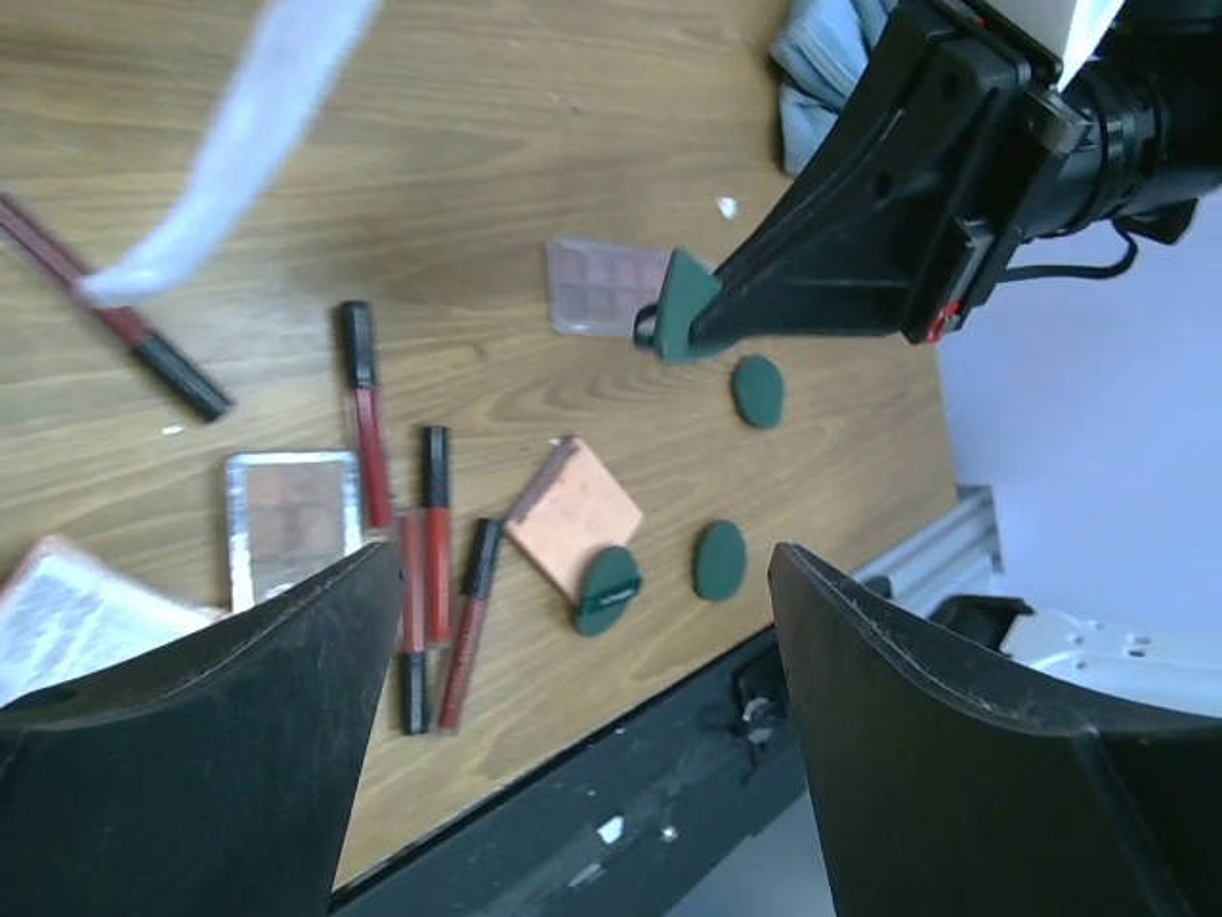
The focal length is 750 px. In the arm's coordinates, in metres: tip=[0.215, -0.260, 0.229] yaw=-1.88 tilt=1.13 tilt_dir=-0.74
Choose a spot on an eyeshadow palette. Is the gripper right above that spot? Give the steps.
Eyeshadow palette: at (291, 501)
Where the gripper would land: (265, 545)
Gap right in the picture ≈ 0.009 m
Gap up in the picture ≈ 0.019 m
Picture right, in the arm's axes = (cos(yaw), sin(yaw)) = (cos(-1.88), sin(-1.88)) = (-0.304, -0.953)
Picture up, in the arm's axes = (-sin(yaw), cos(yaw)) = (0.953, -0.304)
Move = gap right × picture right + gap up × picture up = 0.009 × (-0.304, -0.953) + 0.019 × (0.953, -0.304) = (0.015, -0.014) m
Goal = tip + move = (0.215, -0.260) + (0.015, -0.014) = (0.230, -0.274) m
Distance to move = √(0.015² + (-0.014)²) = 0.021 m
Lined up (within 0.02 m)? 0.021 ≥ 0.02, so no
